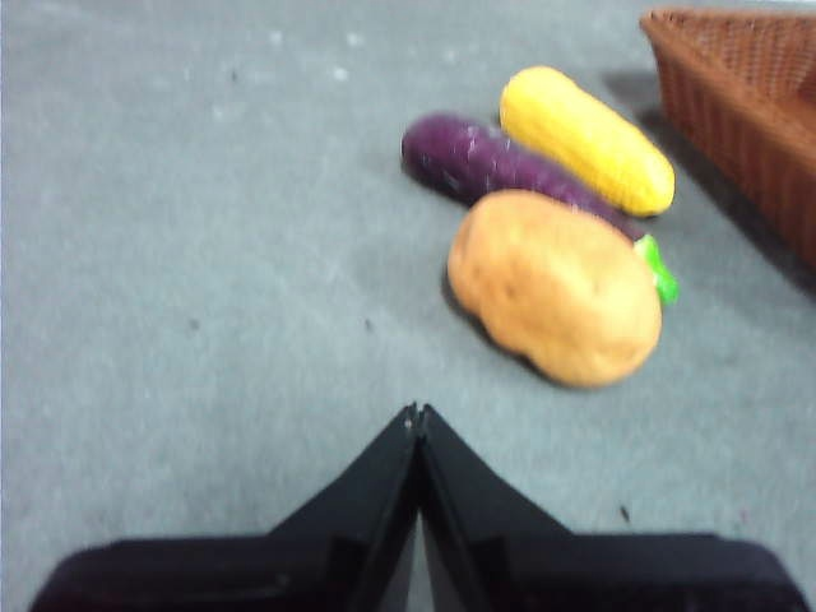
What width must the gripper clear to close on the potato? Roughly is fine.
Approximately 0.06 metres
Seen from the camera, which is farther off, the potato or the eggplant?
The eggplant
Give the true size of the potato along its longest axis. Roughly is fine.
Approximately 0.09 metres
